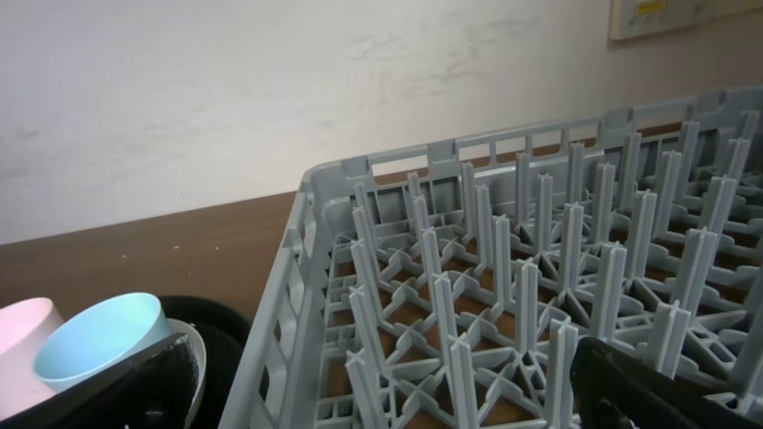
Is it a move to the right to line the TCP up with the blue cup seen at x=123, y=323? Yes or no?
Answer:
No.
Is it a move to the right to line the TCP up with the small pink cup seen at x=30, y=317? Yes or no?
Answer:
No.
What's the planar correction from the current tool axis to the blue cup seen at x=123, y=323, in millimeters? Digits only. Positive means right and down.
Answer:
[-191, 122]
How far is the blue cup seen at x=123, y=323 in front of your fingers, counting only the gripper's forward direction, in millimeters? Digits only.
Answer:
153
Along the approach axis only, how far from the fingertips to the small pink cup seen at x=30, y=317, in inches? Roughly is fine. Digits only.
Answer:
6
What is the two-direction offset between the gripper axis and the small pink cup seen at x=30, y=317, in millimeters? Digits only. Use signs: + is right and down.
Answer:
[-273, 127]
